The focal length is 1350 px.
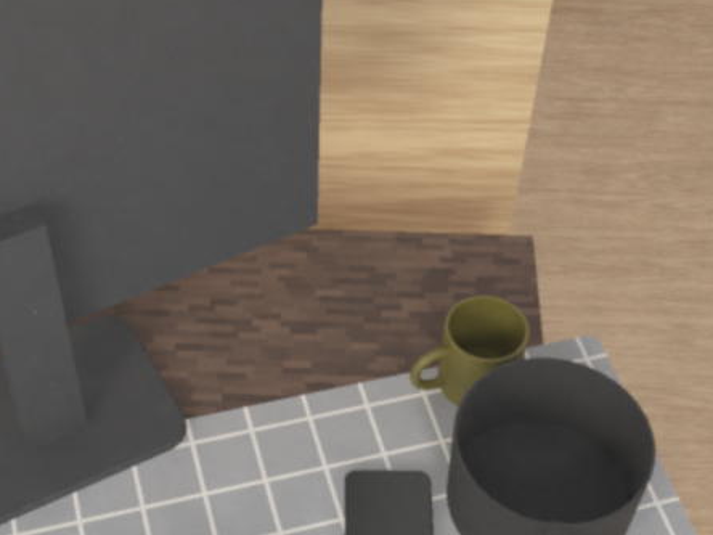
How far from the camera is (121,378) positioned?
1.26 m

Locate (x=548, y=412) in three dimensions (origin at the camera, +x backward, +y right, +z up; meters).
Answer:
(-1.236, 0.176, -0.133)

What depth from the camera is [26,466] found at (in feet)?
3.90

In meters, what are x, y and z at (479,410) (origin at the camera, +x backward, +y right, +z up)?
(-1.200, 0.110, -0.128)

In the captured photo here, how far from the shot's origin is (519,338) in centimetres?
125.1

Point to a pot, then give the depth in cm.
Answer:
[548, 471], 121.3 cm

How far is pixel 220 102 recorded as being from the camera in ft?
3.48

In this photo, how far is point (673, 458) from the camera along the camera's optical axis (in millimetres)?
1972

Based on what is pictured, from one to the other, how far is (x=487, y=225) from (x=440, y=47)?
29.0 cm

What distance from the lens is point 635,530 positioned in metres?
1.18

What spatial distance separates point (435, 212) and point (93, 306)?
0.60 metres

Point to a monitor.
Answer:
(65, 195)

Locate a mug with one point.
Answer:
(479, 338)

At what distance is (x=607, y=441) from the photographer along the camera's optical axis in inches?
47.88

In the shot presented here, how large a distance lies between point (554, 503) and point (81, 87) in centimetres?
55.0

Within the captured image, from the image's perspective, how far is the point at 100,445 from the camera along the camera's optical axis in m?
1.21
